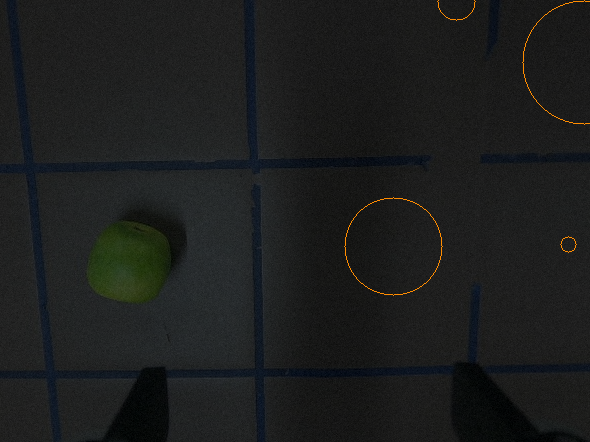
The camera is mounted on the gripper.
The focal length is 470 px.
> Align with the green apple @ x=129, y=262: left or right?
Left.
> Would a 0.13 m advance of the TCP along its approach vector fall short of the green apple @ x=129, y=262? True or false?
True.
